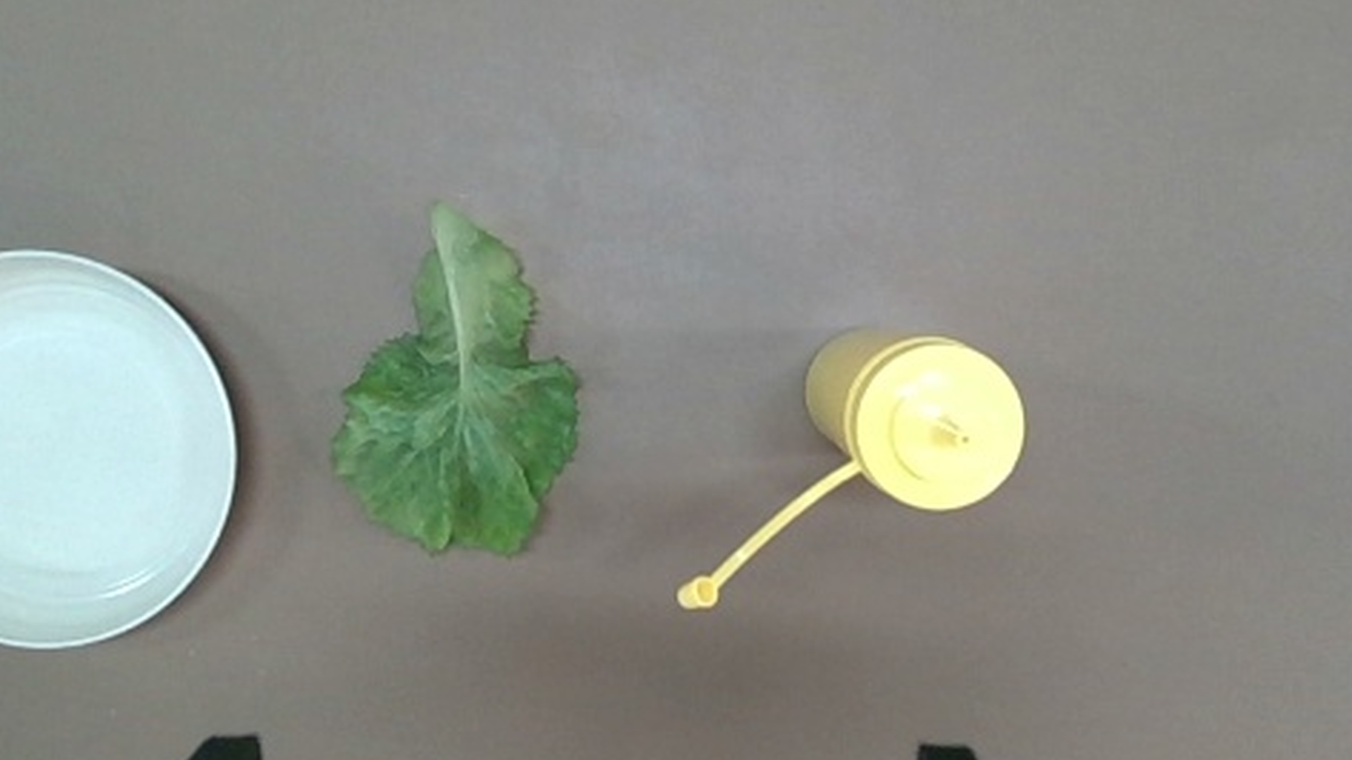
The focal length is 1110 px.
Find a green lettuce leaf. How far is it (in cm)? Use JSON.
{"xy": [453, 444], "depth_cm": 55.0}
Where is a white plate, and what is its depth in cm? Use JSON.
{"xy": [32, 407], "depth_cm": 55.9}
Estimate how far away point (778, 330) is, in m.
0.56
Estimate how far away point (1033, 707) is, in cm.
57.4
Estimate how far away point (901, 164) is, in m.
0.56
